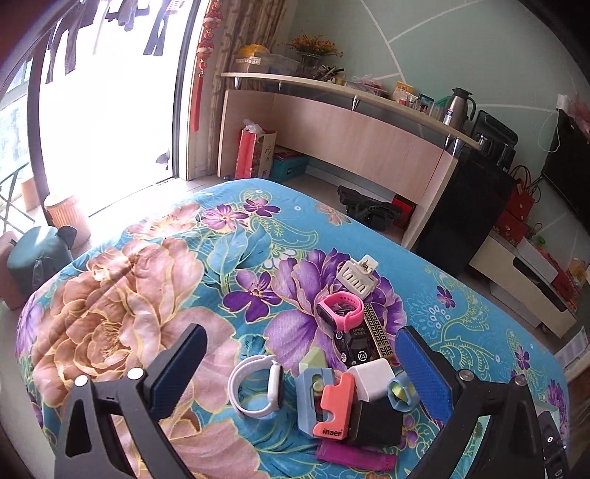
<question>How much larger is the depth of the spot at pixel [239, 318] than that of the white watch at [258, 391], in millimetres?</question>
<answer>56</answer>
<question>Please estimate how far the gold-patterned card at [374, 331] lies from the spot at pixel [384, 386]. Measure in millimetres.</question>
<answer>76</answer>
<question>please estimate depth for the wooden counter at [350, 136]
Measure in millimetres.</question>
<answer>1261</answer>
